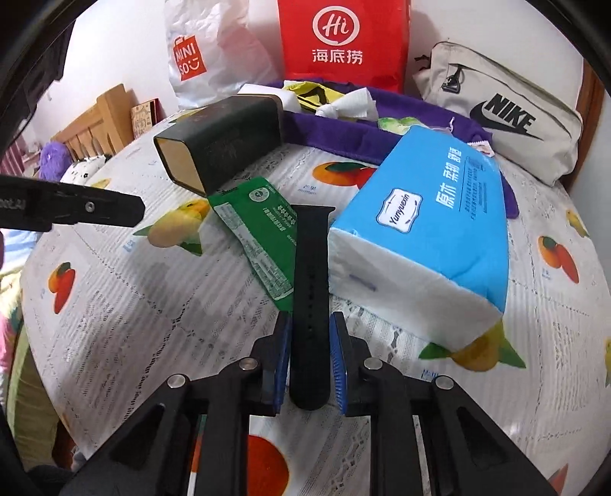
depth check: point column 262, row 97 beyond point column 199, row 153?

Yes.

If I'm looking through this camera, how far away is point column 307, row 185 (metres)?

Approx. 0.203 metres.

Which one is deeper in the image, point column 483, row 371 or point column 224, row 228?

Point column 224, row 228.

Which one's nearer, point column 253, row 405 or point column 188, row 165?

Point column 253, row 405.

